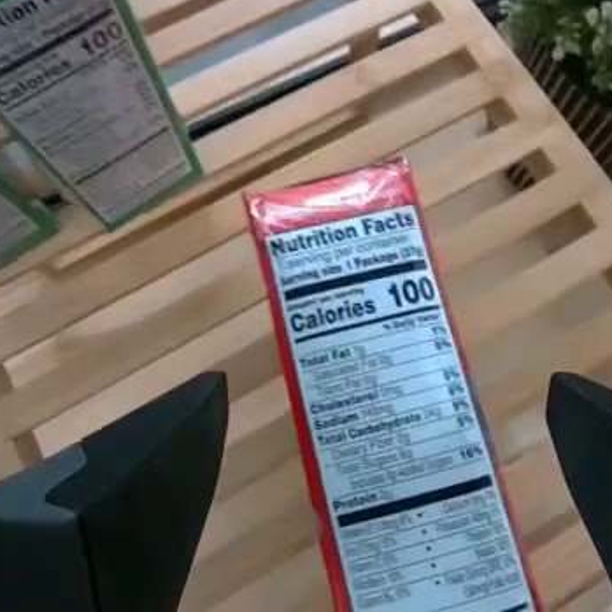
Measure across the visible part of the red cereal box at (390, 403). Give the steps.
Real size ~ 4.0 cm
Edges: (295, 426), (471, 385)
Size in the image = sqrt((471 - 295)**2 + (426 - 385)**2) = 181 px
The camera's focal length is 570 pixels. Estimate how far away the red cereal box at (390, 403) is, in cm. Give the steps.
Distance = focal length * real size / size in the image = 570 * 4.0 / 181 = 12.6 cm
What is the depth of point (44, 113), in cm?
14.0
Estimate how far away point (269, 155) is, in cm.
22.5
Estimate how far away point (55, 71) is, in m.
0.130
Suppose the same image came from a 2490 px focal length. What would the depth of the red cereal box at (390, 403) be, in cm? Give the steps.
Distance = focal length * real size / size in the image = 2490 * 4.0 / 181 = 55.0 cm
